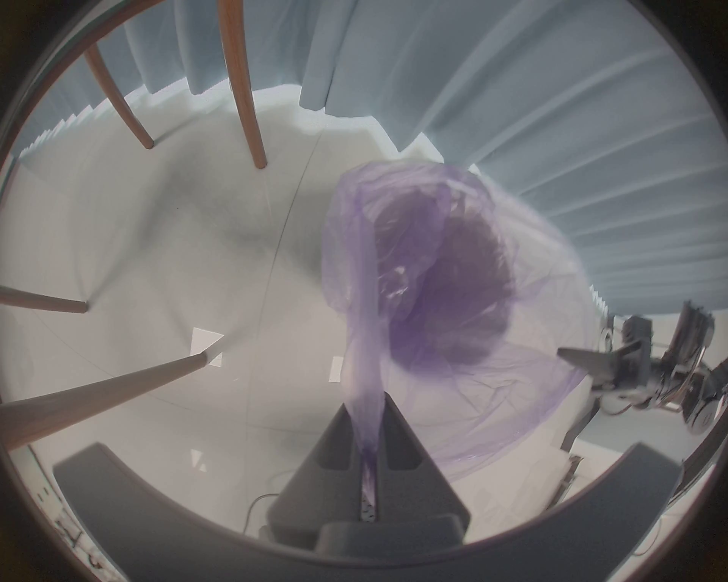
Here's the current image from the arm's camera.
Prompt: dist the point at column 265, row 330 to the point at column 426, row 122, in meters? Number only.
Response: 0.553

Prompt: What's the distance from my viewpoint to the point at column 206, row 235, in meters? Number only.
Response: 0.311

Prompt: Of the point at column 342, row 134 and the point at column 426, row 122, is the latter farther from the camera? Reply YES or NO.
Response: NO

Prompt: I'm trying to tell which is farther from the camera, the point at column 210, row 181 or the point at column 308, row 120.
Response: point at column 308, row 120

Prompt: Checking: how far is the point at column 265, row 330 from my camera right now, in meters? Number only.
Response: 0.344

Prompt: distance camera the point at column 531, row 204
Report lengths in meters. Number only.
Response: 0.514

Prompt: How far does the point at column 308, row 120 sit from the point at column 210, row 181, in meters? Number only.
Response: 0.280

